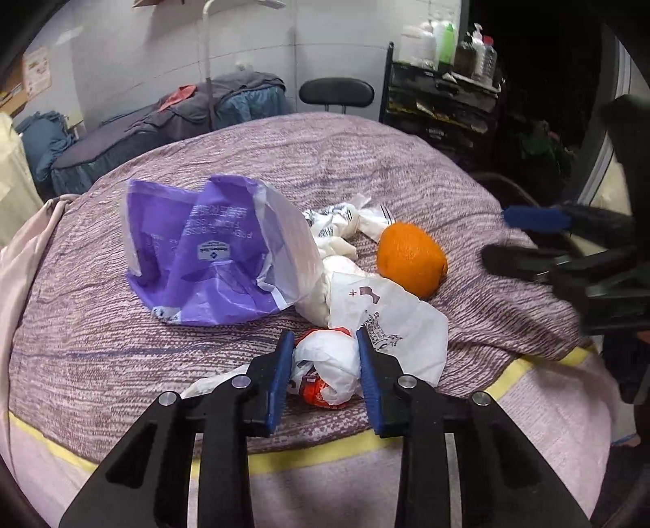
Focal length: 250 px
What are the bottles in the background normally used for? Holding and dispensing liquids
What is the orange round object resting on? The striped cloth
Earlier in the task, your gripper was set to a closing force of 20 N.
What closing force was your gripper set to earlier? 20 N
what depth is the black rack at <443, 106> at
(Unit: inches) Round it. 21 in.
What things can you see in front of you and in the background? A purple plastic package, an orange, crumpled white wrappers, a striped cloth, a black cart with bottles, and a dark stool or chair.
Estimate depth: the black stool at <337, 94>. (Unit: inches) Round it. 32 in.
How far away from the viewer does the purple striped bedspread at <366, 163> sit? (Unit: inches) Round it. 10 in.
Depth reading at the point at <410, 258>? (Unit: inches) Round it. 7 in.
